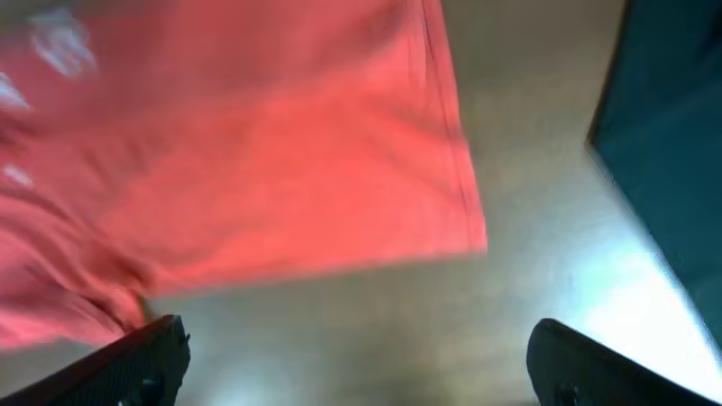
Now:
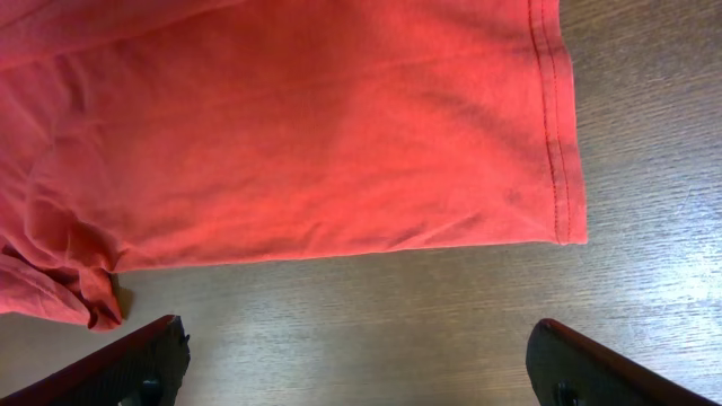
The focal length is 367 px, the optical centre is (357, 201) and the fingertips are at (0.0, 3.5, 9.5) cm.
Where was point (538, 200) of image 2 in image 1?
[458, 223]
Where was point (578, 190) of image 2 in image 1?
[479, 216]
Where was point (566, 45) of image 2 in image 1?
[464, 132]
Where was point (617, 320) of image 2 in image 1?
[514, 302]
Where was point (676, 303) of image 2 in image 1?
[544, 284]
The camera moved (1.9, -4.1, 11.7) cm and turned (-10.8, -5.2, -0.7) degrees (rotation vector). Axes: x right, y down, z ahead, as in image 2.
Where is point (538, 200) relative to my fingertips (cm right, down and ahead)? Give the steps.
Same point in image 1: (458, 223)
Lens distortion: small
Without the rotation = (458, 223) rotated by (10.8, 5.2, 0.7) degrees = (496, 155)
Parallax in y = 155 - 200 = -45 px
Pixels from centre = 155 - 201 = -46 px
Depth = (focal length × move down - pixels from centre × move ahead) / parallax = (367 × (-4.1) - (-46) × 11.7) / (-45) = (-1504.7 - (-538.2)) / (-45) = -966.5 / (-45) = 21.5 cm
Right of the camera = (x - centre x) × depth / focal length = (538 - 357) × 21.5 / 367 = 10.6 cm
Down from the camera = (y - centre y) × depth / focal length = (200 - 201) × 21.5 / 367 = -0.1 cm
From the fingertips = (right, down, depth) - fingertips = (10.6, -0.1, 21.5) - (0.0, 3.5, 9.5) = (10.6, -3.6, 12.0) cm
Is that point where the fingertips would close? no
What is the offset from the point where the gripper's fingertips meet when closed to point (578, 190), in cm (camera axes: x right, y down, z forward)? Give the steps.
Same point in image 1: (479, 216)
Lens distortion: small
Without the rotation = (479, 216) rotated by (10.8, 5.2, 0.7) degrees = (519, 147)
Parallax in x = 519 - 578 = -59 px
Pixels from centre = 519 - 357 = 162 px
Depth = (focal length × move right - pixels from centre × move ahead) / parallax = (367 × 1.9 - 162 × 11.7) / (-59) = (697.3 - 1895.4) / (-59) = -1198.1 / (-59) = 20.3 cm
Right of the camera = (x - centre x) × depth / focal length = (578 - 357) × 20.3 / 367 = 12.2 cm
Down from the camera = (y - centre y) × depth / focal length = (190 - 201) × 20.3 / 367 = -0.6 cm
From the fingertips = (right, down, depth) - fingertips = (12.2, -0.6, 20.3) - (0.0, 3.5, 9.5) = (12.2, -4.1, 10.8) cm
Is that point where the fingertips would close? no
